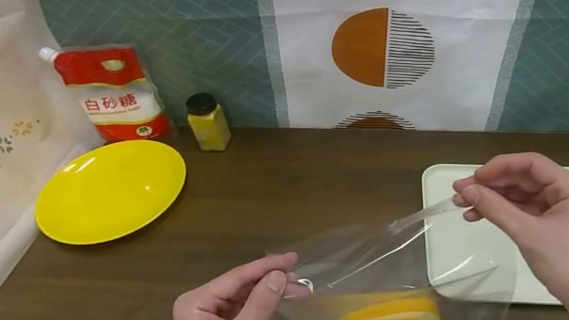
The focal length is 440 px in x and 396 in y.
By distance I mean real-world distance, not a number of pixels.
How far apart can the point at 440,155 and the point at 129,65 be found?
0.50 meters

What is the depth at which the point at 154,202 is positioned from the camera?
26.37 inches

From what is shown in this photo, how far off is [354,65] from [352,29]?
6.5cm

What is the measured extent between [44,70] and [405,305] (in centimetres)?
60.4

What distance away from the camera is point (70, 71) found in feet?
2.21

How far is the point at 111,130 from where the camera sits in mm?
768

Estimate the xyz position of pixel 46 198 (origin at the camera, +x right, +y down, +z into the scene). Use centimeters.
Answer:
(-32.2, 5.5, 69.4)

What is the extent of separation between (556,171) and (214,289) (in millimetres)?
261

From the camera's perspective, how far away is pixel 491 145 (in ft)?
2.31

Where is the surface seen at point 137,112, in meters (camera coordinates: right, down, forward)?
(-0.226, -0.085, 0.739)

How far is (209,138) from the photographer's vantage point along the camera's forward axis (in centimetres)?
73.0

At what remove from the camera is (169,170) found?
695 mm

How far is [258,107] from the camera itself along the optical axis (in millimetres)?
737

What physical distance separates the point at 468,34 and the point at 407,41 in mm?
87

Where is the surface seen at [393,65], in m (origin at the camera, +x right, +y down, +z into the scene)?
(0.164, -0.155, 0.640)

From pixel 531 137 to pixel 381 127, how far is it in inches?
10.09

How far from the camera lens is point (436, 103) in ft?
2.21

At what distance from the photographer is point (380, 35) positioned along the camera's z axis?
609mm
